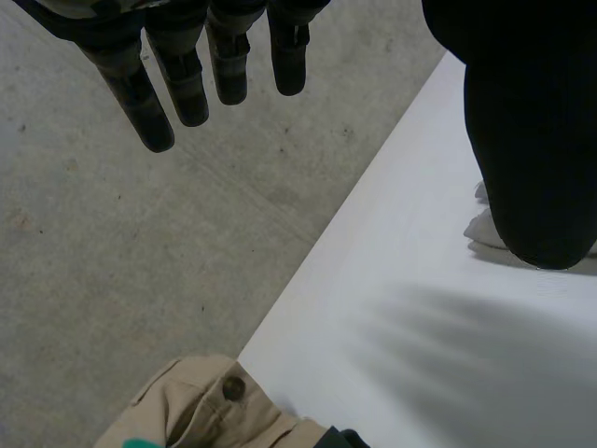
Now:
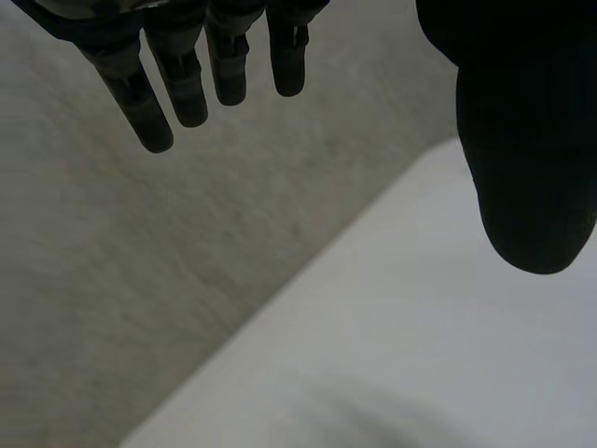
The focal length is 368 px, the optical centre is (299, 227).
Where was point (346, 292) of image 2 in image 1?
[410, 169]
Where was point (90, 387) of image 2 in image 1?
[199, 310]
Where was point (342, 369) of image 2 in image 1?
[419, 229]
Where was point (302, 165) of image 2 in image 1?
[339, 63]
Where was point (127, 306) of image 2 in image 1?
[209, 236]
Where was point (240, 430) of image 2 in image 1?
[333, 308]
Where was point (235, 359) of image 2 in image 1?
[317, 261]
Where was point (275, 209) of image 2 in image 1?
[322, 116]
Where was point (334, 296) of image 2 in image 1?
[399, 177]
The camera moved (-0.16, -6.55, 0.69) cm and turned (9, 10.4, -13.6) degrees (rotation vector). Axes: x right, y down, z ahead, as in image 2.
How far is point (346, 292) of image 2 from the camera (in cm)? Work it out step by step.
In image 1: (410, 169)
Lens distortion: small
Without the rotation = (410, 169) rotated by (-9, -10.4, 13.6) degrees = (343, 247)
Disparity in y = 247 - 292 = -45 px
Pixels from centre = 247 - 227 = 20 px
Depth = (focal length × move down - pixels from centre × move ahead) / disparity = (368 × (-6.55) - 20 × 0.69) / (-45) = (-2410.4 - 13.8) / (-45) = -2424.2 / (-45) = 53.9 cm
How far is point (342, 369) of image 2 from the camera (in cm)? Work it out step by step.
In image 1: (419, 229)
Lens distortion: small
Without the rotation = (419, 229) rotated by (-9, -10.4, 13.6) degrees = (340, 306)
Disparity in y = 306 - 369 = -63 px
Pixels from centre = 306 - 227 = 79 px
Depth = (focal length × move down - pixels from centre × move ahead) / disparity = (368 × (-6.55) - 79 × 0.69) / (-63) = (-2410.4 - 54.51) / (-63) = -2464.91 / (-63) = 39.1 cm
